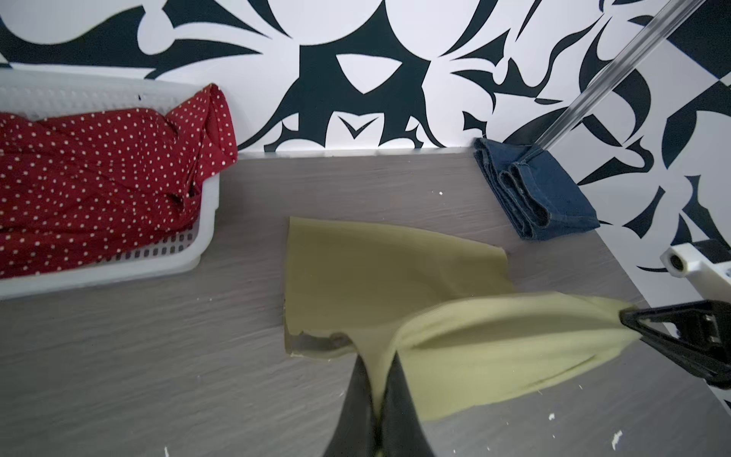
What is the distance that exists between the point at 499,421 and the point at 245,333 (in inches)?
14.42

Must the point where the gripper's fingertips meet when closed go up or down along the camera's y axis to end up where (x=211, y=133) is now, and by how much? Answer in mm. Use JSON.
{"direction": "up", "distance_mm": 155}

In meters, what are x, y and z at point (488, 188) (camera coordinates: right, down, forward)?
(0.268, -0.066, 0.600)

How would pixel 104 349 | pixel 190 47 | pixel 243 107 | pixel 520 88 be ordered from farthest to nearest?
1. pixel 520 88
2. pixel 243 107
3. pixel 190 47
4. pixel 104 349

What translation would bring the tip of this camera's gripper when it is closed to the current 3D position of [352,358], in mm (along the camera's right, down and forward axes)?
(-28, 126, 253)

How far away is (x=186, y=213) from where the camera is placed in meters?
0.305

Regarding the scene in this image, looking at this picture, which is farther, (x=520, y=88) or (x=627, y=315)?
(x=520, y=88)

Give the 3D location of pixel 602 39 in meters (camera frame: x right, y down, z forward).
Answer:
(0.484, -0.355, 0.540)

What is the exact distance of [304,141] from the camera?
520 mm

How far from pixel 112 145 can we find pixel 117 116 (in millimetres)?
38

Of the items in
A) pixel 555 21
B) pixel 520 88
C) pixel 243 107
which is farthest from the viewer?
pixel 520 88

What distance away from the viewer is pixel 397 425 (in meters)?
0.061

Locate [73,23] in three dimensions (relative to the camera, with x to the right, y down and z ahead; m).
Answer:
(-0.345, -0.208, 0.292)

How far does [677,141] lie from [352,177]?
2.245ft

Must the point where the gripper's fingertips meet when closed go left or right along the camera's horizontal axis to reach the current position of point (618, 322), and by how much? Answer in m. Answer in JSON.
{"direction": "right", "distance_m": 0.287}

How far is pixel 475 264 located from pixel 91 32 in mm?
624

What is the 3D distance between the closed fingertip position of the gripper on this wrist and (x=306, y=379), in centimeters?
28.1

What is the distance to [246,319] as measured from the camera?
0.338 metres

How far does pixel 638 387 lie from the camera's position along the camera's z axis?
44.3 centimetres

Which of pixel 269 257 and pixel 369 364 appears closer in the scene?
pixel 369 364

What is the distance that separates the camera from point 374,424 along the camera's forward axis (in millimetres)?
67

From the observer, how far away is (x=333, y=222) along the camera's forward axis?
0.444m

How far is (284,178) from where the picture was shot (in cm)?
46.6

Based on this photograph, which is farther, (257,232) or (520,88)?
(520,88)

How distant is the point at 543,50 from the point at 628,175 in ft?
1.191

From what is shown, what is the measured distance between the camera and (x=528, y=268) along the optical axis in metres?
0.512

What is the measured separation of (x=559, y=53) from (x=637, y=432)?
656 millimetres
